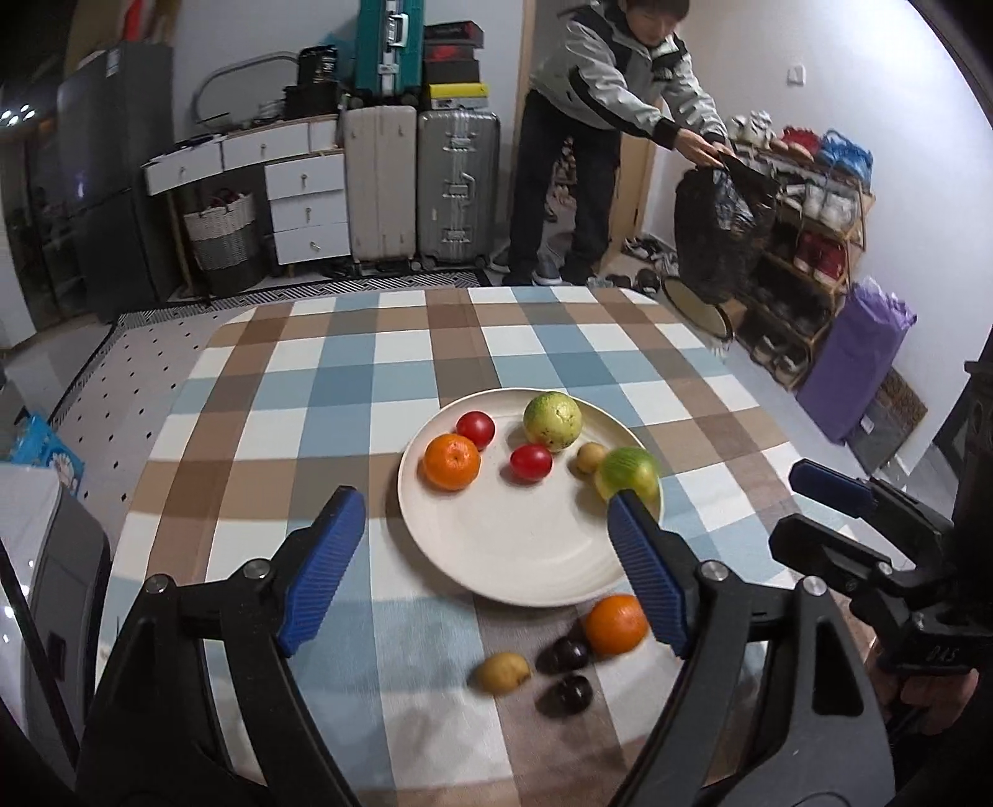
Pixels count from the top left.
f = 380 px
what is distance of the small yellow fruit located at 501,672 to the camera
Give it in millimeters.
Maybe 183 millimeters.

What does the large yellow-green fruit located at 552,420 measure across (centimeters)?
Just about 5.4 centimeters.

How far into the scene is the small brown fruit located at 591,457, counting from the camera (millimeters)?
316 millimeters, roughly.

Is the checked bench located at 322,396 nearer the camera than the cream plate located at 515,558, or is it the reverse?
Should be the cream plate.

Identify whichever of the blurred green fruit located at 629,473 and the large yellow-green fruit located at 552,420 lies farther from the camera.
The large yellow-green fruit, it's more distant.

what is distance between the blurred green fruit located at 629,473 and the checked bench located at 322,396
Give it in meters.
Straight line: 0.323 meters.

